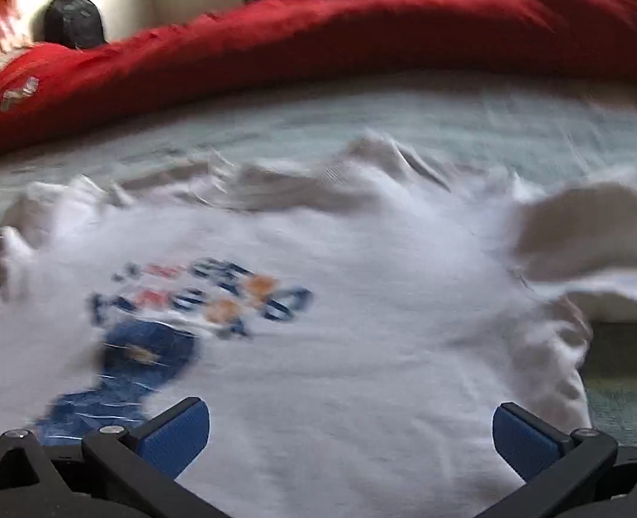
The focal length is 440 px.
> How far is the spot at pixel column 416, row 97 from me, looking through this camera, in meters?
It's about 0.468 m away.
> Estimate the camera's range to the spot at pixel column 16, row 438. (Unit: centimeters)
It's 7.3 cm away.
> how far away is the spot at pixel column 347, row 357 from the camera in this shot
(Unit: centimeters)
The camera is 19.1 cm from the spot at pixel column 347, row 357.
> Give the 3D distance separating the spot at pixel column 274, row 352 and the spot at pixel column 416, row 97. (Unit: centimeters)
It comes to 37.4 cm.
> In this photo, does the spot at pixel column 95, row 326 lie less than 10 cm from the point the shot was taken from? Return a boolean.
False
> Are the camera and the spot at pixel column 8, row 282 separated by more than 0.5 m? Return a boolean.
False
